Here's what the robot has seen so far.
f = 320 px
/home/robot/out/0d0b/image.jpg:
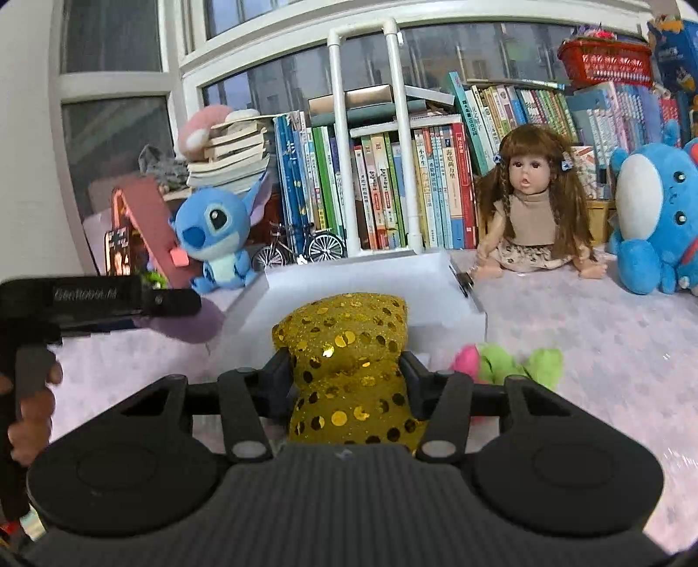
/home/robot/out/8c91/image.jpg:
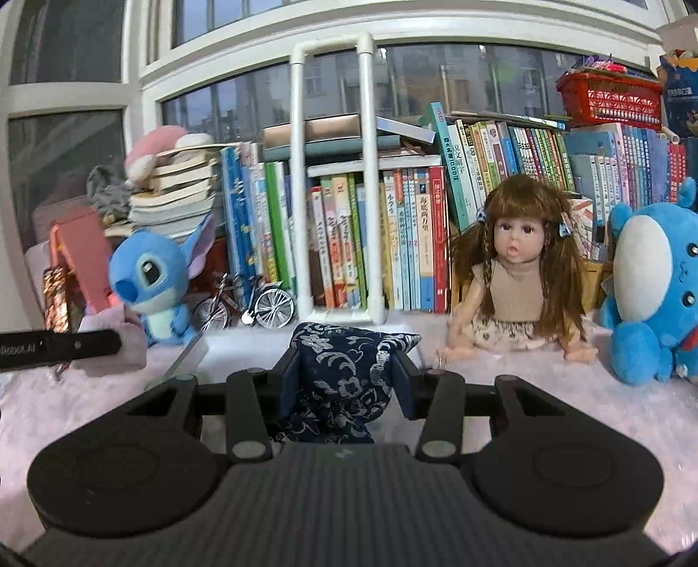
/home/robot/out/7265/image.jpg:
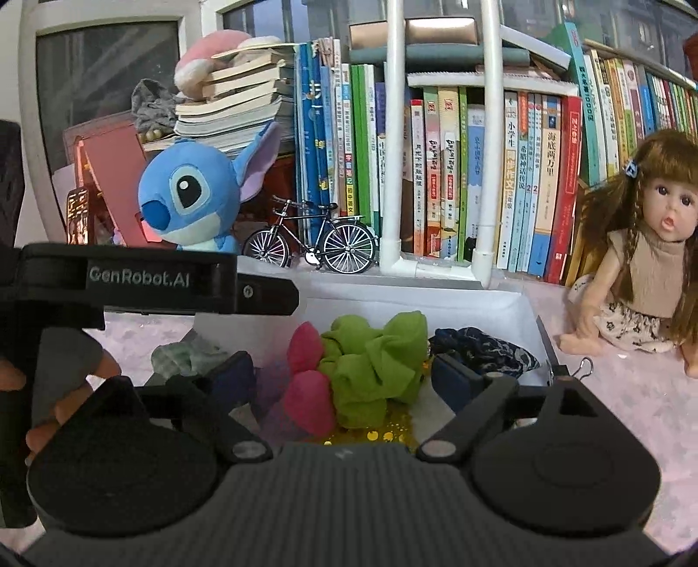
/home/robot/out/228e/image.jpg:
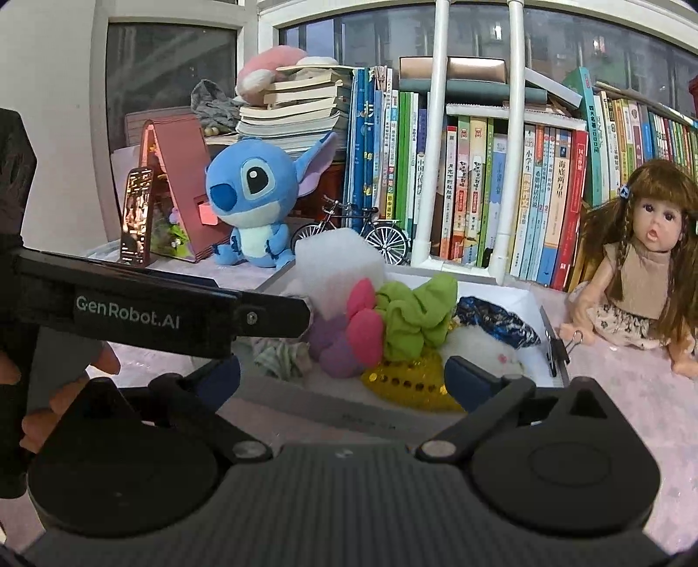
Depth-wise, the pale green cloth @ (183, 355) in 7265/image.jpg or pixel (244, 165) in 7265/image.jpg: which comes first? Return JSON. {"value": "pale green cloth @ (183, 355) in 7265/image.jpg"}
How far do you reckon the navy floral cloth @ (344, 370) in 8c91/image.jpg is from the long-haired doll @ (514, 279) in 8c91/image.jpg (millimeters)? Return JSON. {"value_mm": 319}
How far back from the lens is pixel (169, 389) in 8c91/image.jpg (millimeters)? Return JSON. {"value_mm": 80}
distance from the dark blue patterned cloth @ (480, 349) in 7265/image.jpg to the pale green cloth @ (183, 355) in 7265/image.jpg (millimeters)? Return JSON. {"value_mm": 188}
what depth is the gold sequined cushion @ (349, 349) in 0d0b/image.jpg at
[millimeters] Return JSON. {"value_mm": 130}
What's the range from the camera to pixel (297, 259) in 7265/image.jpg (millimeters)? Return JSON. {"value_mm": 419}
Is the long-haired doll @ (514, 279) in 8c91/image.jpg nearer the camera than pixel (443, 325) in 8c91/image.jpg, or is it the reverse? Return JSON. {"value": "long-haired doll @ (514, 279) in 8c91/image.jpg"}
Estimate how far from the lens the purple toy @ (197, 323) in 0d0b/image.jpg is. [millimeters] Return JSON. {"value_mm": 193}
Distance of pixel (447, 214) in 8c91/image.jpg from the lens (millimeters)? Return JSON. {"value_mm": 441}
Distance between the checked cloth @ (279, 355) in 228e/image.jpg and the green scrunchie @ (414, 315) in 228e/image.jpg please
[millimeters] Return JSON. {"value_mm": 103}
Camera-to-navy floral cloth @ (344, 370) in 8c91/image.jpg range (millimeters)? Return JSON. {"value_mm": 127}
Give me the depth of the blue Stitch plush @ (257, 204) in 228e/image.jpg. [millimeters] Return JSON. {"value_mm": 394}
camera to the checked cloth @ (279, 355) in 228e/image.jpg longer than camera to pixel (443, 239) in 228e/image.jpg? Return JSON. {"value": false}
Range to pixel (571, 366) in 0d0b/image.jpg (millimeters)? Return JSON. {"value_mm": 237}
